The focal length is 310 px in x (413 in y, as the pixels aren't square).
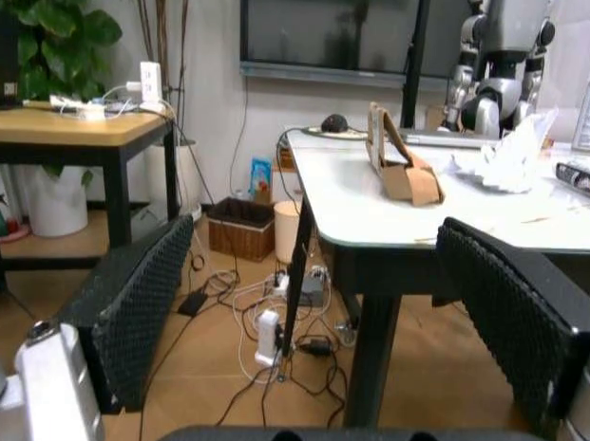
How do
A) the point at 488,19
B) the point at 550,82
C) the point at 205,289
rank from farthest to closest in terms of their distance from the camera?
the point at 550,82 > the point at 205,289 > the point at 488,19

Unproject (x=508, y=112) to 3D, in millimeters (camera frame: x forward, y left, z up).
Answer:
(1256, -871, 331)

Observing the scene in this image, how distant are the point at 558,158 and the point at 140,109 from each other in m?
1.41

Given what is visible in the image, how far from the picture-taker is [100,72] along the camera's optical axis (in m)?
2.24

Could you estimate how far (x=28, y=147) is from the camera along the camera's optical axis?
82.0 centimetres

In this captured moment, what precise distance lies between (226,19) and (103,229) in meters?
1.53

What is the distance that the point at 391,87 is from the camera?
2.56 meters

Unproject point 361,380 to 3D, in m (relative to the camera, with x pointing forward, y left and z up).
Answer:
(0.403, -0.088, -0.159)

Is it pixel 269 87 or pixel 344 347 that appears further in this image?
pixel 269 87

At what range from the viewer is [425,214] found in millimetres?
355

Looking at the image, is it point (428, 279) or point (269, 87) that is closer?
point (428, 279)

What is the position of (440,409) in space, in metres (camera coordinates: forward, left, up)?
(1.210, -0.575, -0.561)

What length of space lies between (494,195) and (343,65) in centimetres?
218.7

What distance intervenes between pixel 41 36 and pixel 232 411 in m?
2.00

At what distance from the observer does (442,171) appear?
558 mm

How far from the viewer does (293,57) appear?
238.9cm

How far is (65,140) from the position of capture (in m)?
0.82

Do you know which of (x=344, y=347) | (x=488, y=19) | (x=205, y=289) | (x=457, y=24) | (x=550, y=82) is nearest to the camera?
(x=488, y=19)

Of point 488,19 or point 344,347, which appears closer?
point 488,19

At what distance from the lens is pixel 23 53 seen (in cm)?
174.2

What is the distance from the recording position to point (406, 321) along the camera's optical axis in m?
1.66

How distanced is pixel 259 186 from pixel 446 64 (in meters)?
1.69

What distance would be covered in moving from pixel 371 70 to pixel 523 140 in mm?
2196
